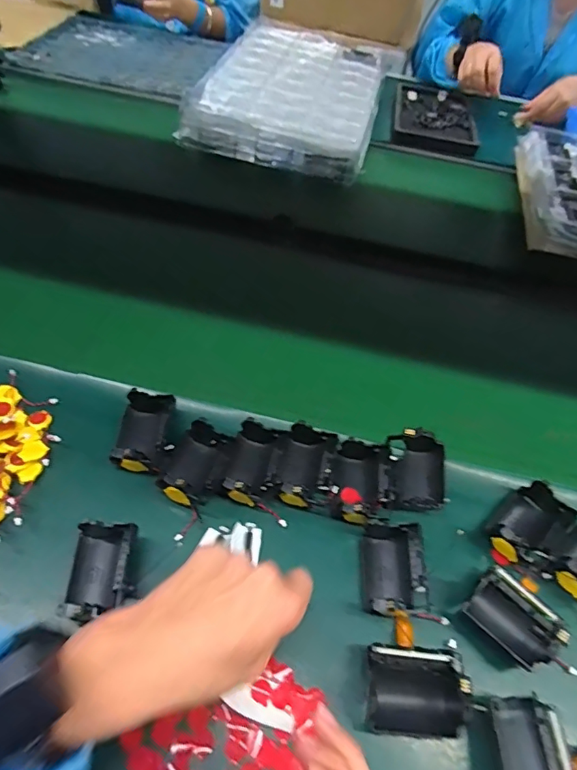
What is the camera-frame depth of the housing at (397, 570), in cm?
42.0
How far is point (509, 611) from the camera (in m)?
0.393
